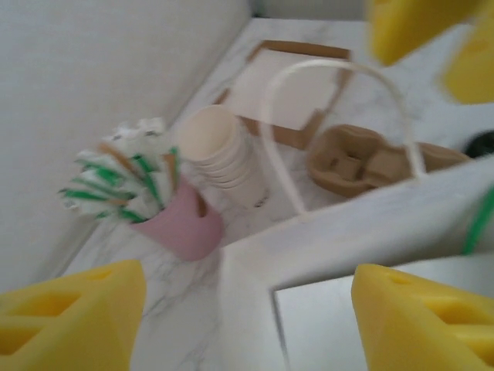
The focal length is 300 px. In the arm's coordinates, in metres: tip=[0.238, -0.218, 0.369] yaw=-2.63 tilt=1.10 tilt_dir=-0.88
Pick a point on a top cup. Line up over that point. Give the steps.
Top cup: at (208, 133)
Where the gripper would land: (328, 340)
Error right in the picture ≈ -0.127 m
Error up in the picture ≈ 0.252 m
Picture right, in the arm's axes = (cos(yaw), sin(yaw)) = (cos(-2.63), sin(-2.63)) = (-0.872, -0.490)
Picture up, in the arm's axes = (-sin(yaw), cos(yaw)) = (0.490, -0.872)
Move = error right × picture right + error up × picture up = -0.127 × (-0.872, -0.490) + 0.252 × (0.490, -0.872) = (0.234, -0.158) m
Goal = tip + move = (0.238, -0.218) + (0.234, -0.158) = (0.472, -0.376) m
Length of the move = √(0.234² + (-0.158)²) = 0.282 m
Lined up before the move (within 0.02 m)? 0.282 ≥ 0.02, so no
